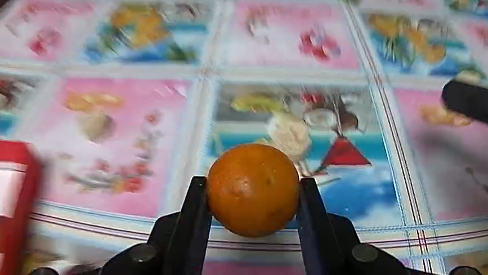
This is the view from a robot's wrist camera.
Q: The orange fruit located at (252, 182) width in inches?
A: I'd put it at 1.2 inches.
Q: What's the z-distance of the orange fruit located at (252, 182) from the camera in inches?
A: Roughly 4.2 inches from the viewpoint.
